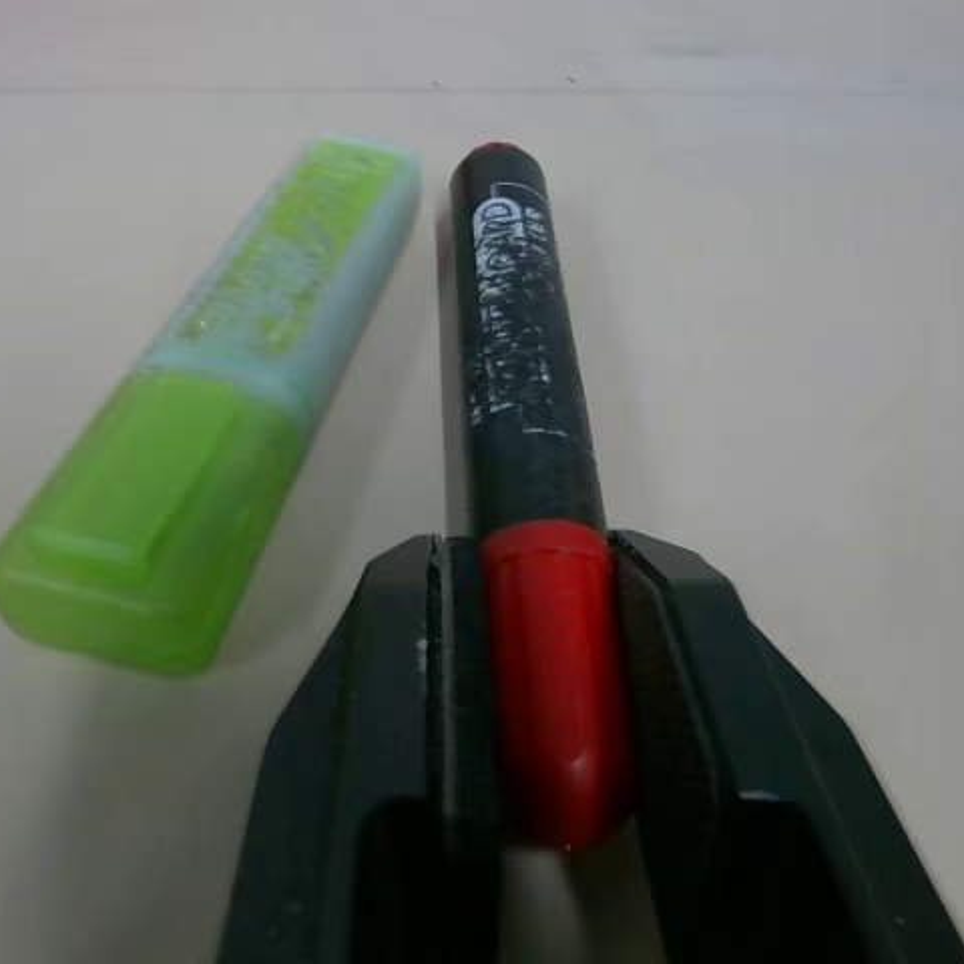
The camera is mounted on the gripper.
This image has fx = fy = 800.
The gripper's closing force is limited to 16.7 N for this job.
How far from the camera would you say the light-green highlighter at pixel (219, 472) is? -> 9.6 centimeters
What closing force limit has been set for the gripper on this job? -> The closing force is limited to 16.7 N.
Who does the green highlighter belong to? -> Can't tell from the photo.
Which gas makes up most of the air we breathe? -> Nitrogen
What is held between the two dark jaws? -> The red cap of a marker
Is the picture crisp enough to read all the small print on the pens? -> No, the image is soft and the printing is worn, so much of the small text can't be read.
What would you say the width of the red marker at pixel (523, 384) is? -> 1.5 centimeters
